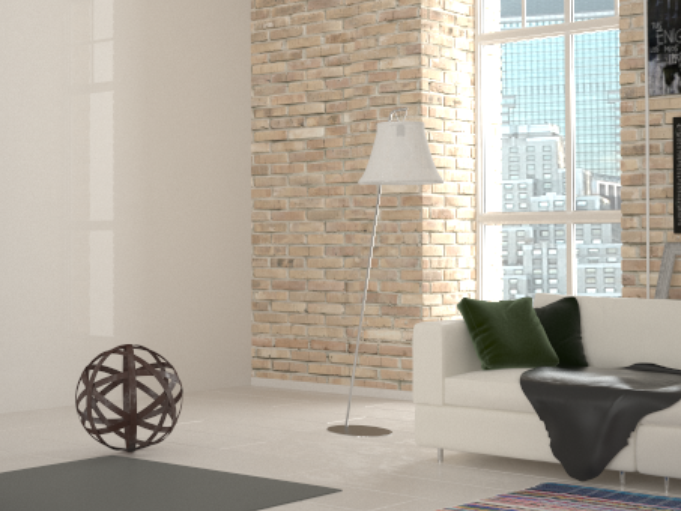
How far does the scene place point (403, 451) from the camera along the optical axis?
6.89 meters

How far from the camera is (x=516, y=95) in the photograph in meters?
9.45

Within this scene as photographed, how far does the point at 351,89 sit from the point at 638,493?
176 inches

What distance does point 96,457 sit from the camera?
6.53 metres

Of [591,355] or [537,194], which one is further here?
[537,194]

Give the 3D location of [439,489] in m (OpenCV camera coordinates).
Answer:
(0.42, 1.00, 5.85)

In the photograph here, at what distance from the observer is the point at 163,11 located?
934cm

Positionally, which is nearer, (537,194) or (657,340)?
(657,340)

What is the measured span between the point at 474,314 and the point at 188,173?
3.52m

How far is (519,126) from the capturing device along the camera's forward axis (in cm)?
944

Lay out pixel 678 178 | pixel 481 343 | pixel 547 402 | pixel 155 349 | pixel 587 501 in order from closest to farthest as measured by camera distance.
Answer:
1. pixel 587 501
2. pixel 547 402
3. pixel 481 343
4. pixel 678 178
5. pixel 155 349

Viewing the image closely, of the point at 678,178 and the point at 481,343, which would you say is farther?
the point at 678,178

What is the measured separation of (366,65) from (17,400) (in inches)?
131

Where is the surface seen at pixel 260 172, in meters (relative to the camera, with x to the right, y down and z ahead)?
(-0.60, -0.63, 10.00)

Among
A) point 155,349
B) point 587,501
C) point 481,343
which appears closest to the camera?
point 587,501

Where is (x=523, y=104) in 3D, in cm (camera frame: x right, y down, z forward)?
(126, -105, 941)

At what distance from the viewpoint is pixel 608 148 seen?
29.6 ft

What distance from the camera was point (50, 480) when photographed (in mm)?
5877

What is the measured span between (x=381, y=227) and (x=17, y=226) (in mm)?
2518

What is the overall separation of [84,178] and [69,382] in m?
1.35

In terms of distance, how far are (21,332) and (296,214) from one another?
2348mm

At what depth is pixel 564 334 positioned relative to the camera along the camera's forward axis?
22.3ft

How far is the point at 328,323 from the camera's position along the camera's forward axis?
9.61 m
